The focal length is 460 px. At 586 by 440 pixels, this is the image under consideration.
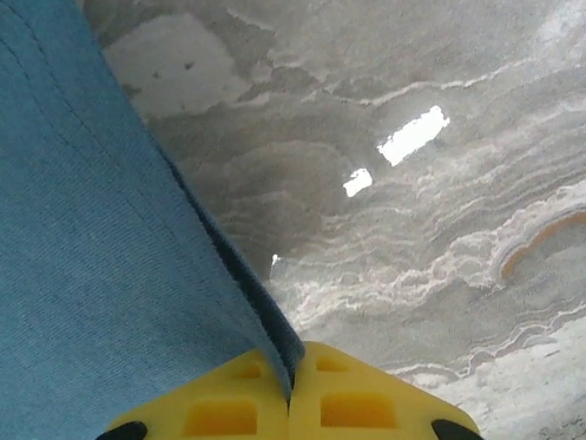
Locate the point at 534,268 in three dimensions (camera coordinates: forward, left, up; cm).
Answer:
(12.3, -6.4, -1.3)

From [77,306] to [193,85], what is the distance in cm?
6.0

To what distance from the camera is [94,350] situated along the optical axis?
4.59 inches

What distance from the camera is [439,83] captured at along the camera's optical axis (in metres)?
0.096

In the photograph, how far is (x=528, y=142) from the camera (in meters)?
0.105

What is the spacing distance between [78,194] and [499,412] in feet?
0.457

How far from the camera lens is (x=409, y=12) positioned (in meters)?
0.089

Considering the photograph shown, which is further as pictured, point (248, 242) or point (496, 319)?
point (496, 319)

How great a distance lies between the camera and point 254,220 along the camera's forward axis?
10.7 centimetres

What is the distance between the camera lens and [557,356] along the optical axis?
5.52 inches

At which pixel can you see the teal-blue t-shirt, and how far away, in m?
(21, 267), 0.104 m

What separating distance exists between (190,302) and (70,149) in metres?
0.044

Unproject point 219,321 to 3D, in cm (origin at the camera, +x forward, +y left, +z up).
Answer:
(11.4, 1.8, -2.5)

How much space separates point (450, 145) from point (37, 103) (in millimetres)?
87

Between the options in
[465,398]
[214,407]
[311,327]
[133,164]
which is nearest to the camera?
[214,407]

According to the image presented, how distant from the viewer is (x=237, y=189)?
0.103 m

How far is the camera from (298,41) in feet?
0.292

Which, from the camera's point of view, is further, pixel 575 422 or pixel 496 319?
pixel 575 422

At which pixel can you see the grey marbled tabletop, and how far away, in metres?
(434, 208), 0.111 metres
